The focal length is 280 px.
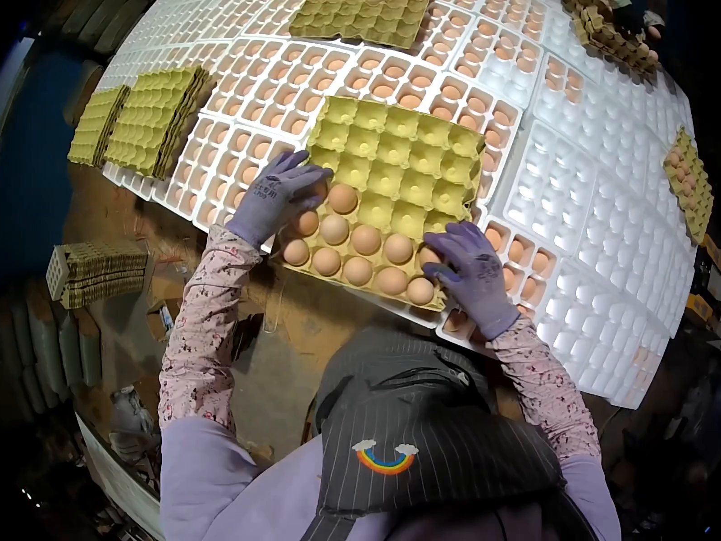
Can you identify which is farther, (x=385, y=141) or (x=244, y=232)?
(x=385, y=141)

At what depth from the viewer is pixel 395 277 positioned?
399 mm

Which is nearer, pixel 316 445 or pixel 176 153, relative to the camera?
pixel 316 445

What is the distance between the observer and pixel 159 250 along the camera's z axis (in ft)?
5.124

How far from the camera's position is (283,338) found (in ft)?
4.712

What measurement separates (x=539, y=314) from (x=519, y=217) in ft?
0.669

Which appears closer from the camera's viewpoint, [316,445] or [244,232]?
[316,445]

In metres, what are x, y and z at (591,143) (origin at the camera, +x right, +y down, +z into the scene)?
(0.518, -0.288, 0.409)

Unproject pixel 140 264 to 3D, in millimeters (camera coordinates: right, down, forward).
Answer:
(-1589, -33, 1527)

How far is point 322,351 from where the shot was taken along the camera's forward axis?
1.392m

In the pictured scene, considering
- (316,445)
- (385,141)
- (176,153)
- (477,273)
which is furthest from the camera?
(176,153)

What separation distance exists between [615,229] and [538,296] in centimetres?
26.7

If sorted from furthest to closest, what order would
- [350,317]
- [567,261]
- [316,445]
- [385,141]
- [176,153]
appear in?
[350,317] → [176,153] → [567,261] → [385,141] → [316,445]

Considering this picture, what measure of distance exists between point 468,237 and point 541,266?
0.906ft

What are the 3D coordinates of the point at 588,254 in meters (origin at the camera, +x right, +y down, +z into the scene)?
(0.480, -0.033, 0.436)

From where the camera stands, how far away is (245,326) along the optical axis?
51.77 inches

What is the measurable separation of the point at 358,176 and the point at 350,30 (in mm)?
360

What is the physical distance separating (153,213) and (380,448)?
2054 millimetres

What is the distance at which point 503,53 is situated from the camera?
16.75 inches

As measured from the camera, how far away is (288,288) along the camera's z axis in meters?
1.406

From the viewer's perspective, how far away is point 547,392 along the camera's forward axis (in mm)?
273

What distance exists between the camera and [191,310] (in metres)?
0.288

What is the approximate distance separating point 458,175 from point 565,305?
34.7 centimetres
